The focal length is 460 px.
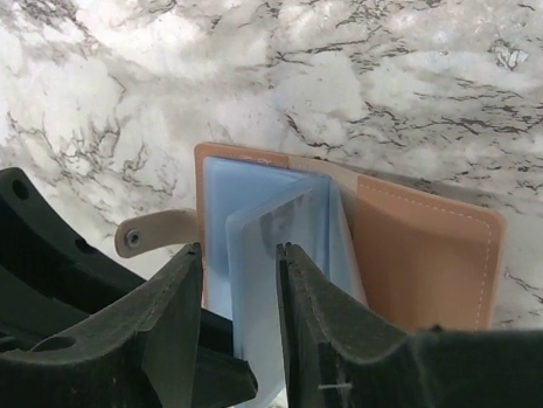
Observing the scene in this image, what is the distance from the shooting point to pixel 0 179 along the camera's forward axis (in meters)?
0.16

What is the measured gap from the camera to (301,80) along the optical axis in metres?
0.20

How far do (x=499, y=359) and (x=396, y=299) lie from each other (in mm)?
173

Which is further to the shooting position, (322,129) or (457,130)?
(322,129)

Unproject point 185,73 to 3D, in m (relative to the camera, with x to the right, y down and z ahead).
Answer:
(-0.046, -0.070, 0.241)

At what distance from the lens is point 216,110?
23.5cm

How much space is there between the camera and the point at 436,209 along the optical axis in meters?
0.17

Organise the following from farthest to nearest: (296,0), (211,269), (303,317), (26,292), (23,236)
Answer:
(211,269), (296,0), (23,236), (26,292), (303,317)

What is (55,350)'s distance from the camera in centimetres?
6.8

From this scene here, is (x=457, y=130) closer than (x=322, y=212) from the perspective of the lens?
Yes

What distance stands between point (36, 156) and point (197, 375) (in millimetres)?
275

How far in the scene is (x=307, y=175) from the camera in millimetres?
204

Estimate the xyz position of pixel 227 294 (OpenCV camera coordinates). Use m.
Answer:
(-0.024, 0.048, 0.245)

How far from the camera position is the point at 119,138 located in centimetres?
28.9

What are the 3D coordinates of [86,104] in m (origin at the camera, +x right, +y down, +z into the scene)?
(-0.123, -0.066, 0.300)

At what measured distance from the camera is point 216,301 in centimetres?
25.3

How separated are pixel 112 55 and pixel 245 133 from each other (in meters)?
0.11

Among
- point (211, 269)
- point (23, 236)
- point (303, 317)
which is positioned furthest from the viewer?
point (211, 269)

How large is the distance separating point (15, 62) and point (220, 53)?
211 mm

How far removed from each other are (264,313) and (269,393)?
3.6cm

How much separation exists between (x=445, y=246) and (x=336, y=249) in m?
0.05

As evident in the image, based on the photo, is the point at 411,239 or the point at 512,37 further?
the point at 411,239

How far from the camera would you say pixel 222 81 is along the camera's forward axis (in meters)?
0.23
